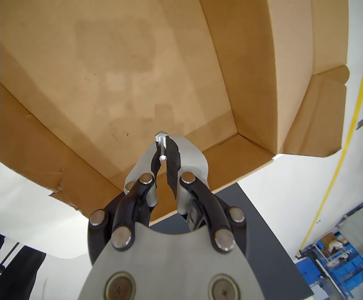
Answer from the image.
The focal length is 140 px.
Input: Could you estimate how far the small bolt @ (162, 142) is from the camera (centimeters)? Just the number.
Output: 12.6
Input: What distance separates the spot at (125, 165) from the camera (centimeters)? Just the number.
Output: 19.5
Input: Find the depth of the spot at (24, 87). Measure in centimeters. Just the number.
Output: 12.4
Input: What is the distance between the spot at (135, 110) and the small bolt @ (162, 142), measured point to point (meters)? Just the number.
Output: 0.060
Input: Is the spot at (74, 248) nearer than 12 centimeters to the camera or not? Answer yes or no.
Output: No.
